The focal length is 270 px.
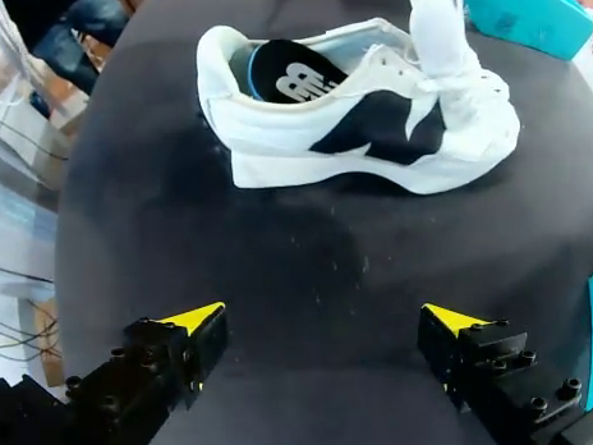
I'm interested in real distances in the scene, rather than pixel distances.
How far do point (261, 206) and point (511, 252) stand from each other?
0.242 meters

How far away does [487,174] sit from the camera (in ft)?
0.721

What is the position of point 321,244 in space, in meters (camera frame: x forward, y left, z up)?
(0.216, -0.020, -0.018)

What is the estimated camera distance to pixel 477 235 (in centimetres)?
20.6

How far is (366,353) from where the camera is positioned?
191mm

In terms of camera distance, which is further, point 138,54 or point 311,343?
point 138,54

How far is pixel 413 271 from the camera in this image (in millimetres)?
204

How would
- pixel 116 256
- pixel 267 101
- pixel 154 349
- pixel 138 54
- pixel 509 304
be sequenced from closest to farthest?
pixel 154 349 < pixel 267 101 < pixel 509 304 < pixel 116 256 < pixel 138 54

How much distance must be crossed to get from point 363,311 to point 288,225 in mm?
93

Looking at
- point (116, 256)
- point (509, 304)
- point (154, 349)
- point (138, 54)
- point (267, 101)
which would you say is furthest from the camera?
point (138, 54)

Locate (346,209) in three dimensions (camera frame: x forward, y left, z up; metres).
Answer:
(0.222, -0.042, 0.011)

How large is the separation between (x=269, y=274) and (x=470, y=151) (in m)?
0.191

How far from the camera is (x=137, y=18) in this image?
354 mm

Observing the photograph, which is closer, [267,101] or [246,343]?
[267,101]

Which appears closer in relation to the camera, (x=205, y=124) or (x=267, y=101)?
(x=267, y=101)

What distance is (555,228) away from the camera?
197 millimetres

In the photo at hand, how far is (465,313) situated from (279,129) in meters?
0.210

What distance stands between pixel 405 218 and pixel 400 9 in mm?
345

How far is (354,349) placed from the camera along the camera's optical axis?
19.2 cm

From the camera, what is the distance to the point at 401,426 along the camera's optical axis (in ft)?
0.555

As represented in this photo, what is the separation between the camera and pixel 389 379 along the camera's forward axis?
0.183m

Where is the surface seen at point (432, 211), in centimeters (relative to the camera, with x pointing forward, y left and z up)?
(21.6, -11.9, 0.9)

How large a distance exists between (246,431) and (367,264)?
183mm
